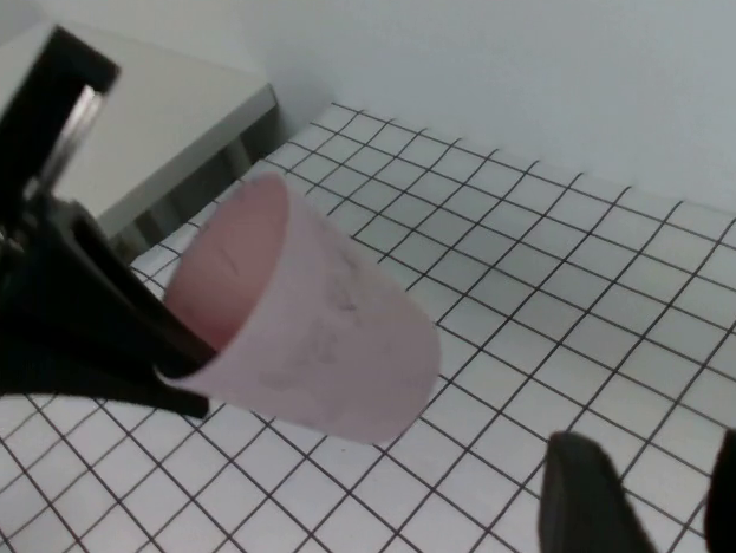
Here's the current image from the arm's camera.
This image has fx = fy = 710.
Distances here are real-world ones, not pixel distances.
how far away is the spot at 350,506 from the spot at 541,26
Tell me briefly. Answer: Close to 41.0 centimeters.
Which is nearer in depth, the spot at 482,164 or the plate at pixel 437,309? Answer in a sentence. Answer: I can't answer that: there isn't a plate in the photo.
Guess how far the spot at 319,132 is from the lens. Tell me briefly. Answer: Roughly 81.5 centimeters.
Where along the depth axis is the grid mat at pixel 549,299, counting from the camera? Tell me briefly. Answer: About 58.9 centimeters.
